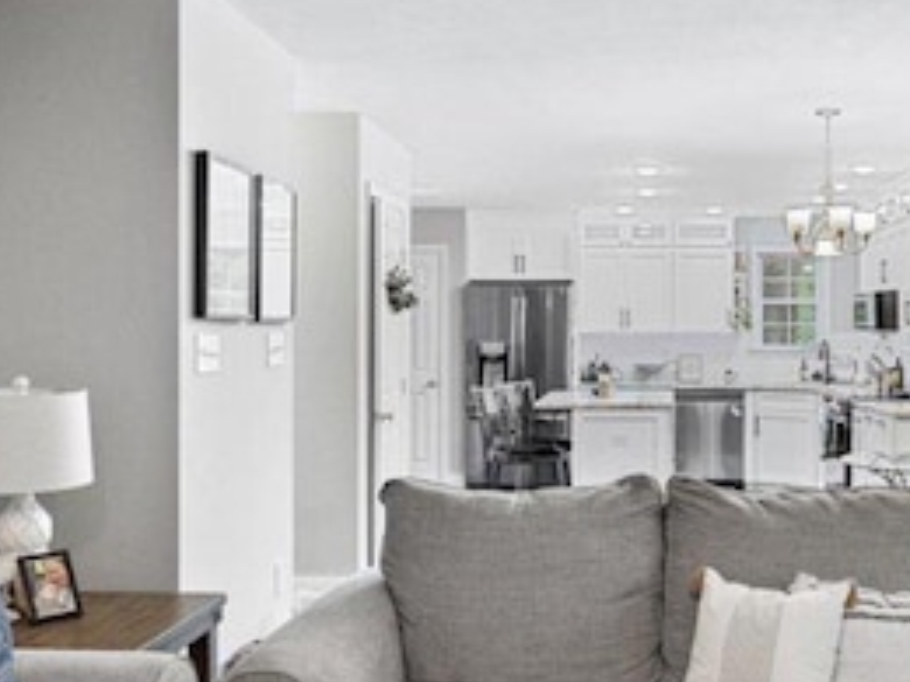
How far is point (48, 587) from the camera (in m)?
3.150
